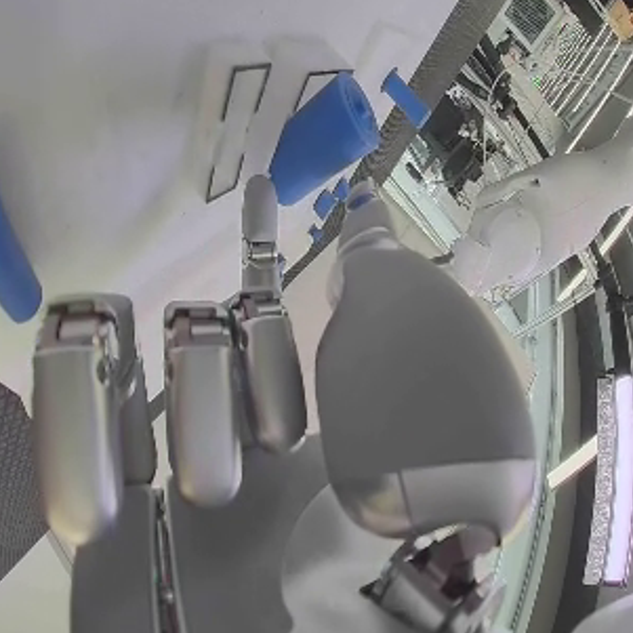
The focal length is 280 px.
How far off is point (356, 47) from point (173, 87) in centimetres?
11.6

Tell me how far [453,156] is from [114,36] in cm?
174.2

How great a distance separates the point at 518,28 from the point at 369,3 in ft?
8.514

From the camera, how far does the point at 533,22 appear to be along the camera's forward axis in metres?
1.297

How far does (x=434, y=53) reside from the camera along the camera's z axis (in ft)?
0.853

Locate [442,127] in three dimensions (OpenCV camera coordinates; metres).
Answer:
(0.727, -0.840, 1.360)

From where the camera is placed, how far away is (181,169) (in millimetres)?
104

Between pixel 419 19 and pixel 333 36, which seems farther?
pixel 419 19

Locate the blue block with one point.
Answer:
(322, 135)

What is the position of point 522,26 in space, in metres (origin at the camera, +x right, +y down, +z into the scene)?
(1.647, -1.738, 1.359)

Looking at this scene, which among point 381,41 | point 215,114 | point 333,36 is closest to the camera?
point 215,114

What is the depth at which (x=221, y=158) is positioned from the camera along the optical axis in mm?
104

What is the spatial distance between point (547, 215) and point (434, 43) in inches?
8.37

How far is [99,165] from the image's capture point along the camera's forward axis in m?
0.069

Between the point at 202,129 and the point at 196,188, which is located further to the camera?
the point at 196,188

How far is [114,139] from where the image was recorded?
68 millimetres

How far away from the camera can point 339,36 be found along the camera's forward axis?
0.381 feet

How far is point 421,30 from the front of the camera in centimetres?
17.8
